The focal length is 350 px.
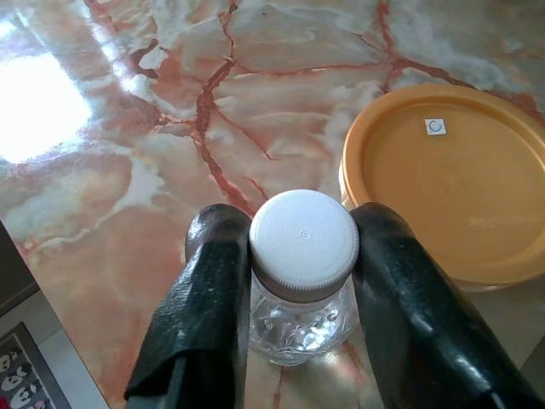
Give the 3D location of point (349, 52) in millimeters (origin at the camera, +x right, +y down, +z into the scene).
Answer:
(70, -140, 321)

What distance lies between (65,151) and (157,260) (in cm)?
12.4

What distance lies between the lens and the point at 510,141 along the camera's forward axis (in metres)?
0.207

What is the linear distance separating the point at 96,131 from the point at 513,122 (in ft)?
0.967

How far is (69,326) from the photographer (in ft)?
0.672

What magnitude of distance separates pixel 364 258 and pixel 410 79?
0.890 ft

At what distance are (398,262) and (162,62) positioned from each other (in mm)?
309

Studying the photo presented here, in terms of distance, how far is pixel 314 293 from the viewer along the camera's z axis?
84 millimetres

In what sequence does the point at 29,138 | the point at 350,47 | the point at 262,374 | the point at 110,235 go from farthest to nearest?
1. the point at 350,47
2. the point at 29,138
3. the point at 110,235
4. the point at 262,374

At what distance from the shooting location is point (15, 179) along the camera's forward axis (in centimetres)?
25.6

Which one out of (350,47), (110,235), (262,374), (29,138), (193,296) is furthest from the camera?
(350,47)

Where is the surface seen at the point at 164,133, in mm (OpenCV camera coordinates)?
(-87, -55, 274)

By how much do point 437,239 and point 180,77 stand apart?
0.246 m

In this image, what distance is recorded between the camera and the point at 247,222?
0.093 meters

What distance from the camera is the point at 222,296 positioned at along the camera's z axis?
0.202 ft

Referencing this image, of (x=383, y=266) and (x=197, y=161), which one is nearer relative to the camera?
(x=383, y=266)

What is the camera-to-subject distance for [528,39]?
332 mm

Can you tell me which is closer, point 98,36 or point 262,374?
point 262,374

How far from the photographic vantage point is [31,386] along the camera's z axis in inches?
33.24

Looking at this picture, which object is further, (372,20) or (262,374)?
(372,20)

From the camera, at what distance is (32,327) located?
90.4 centimetres

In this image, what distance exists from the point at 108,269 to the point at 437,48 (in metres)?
0.337

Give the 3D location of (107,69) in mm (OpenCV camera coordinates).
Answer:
(-151, -121, 312)
